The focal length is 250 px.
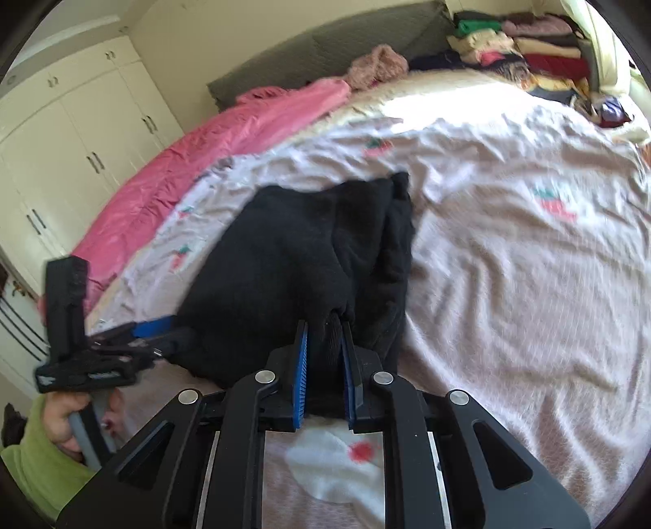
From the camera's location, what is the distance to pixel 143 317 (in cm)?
33.3

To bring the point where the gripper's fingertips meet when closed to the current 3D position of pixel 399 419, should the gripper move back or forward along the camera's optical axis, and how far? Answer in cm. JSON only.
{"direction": "back", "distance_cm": 7.3}

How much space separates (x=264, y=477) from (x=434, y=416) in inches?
5.39

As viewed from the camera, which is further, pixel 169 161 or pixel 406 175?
pixel 169 161

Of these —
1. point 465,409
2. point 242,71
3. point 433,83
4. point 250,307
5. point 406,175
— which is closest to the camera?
point 465,409

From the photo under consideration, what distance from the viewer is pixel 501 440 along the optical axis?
1.65 inches

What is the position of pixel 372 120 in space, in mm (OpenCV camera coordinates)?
(113, -334, 493)

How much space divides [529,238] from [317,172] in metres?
0.340

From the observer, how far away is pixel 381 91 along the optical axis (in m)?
0.959

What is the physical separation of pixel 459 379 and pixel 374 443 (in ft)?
0.203

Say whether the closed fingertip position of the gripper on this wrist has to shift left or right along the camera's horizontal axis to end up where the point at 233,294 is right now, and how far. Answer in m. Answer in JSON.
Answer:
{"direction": "left", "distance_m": 0.064}

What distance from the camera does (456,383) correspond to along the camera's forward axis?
11.5 centimetres

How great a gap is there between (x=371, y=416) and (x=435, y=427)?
2.2 cm

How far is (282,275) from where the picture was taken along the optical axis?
0.165 m

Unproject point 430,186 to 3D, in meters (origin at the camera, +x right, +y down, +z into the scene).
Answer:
(0.114, -0.085, 0.239)

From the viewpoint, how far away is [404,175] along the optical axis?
0.732ft

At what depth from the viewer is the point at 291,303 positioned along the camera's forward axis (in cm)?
14.5

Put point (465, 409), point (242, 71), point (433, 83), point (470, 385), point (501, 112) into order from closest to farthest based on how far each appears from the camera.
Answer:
point (465, 409), point (470, 385), point (501, 112), point (433, 83), point (242, 71)

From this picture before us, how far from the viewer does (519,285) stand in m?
0.137

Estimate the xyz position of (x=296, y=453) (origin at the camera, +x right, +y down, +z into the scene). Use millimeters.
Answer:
(-18, 120, 129)

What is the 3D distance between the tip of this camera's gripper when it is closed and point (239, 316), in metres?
0.061

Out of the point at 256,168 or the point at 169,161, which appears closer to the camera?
the point at 256,168

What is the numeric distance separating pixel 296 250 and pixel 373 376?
0.116 m

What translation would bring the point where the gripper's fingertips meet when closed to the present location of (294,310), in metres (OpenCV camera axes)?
(-0.018, -0.012, 0.011)

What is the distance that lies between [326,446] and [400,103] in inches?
33.32

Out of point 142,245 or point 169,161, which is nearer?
point 142,245

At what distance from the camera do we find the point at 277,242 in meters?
0.194
